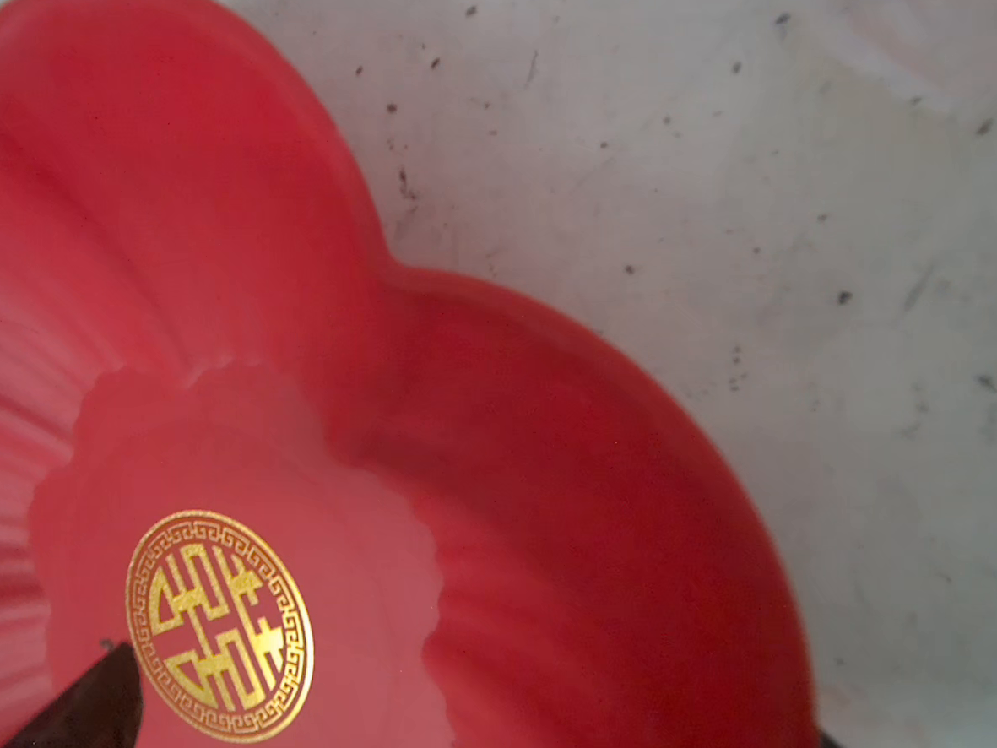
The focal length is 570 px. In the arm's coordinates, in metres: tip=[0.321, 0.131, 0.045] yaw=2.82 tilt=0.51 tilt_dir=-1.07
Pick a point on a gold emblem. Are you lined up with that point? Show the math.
Gold emblem: pixel (220, 627)
Going straight down, the gripper lands at: (453, 604)
Error right in the image ≈ -0.064 m
Error up in the image ≈ -0.022 m
Image right, in the arm's axes = (cos(yaw), sin(yaw)) = (cos(2.82), sin(2.82)) = (-0.949, 0.316)
Image up, in the arm's axes = (-sin(yaw), cos(yaw)) = (-0.316, -0.949)
Move = error right × image right + error up × image up = -0.064 × (-0.949, 0.316) + (-0.022) × (-0.316, -0.949) = (0.068, 0.001) m
Goal = tip + move = (0.321, 0.131) + (0.068, 0.001) = (0.389, 0.132) m
Length of the move = √(0.068² + 0.001²) = 0.068 m
Lined up (within 0.02 m)? 0.068 ≥ 0.02, so no
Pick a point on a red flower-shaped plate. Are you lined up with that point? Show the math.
Red flower-shaped plate: pixel (85, 398)
Going straight down, the gripper lands at: (453, 604)
Error right in the image ≈ -0.102 m
Error up in the image ≈ 0.033 m
Image right, in the arm's axes = (cos(yaw), sin(yaw)) = (cos(2.82), sin(2.82)) = (-0.949, 0.316)
Image up, in the arm's axes = (-sin(yaw), cos(yaw)) = (-0.316, -0.949)
Move = error right × image right + error up × image up = -0.102 × (-0.949, 0.316) + 0.033 × (-0.316, -0.949) = (0.086, -0.064) m
Goal = tip + move = (0.321, 0.131) + (0.086, -0.064) = (0.407, 0.067) m
Length of the move = √(0.086² + (-0.064)²) = 0.107 m
Lined up (within 0.02 m)? 0.107 ≥ 0.02, so no
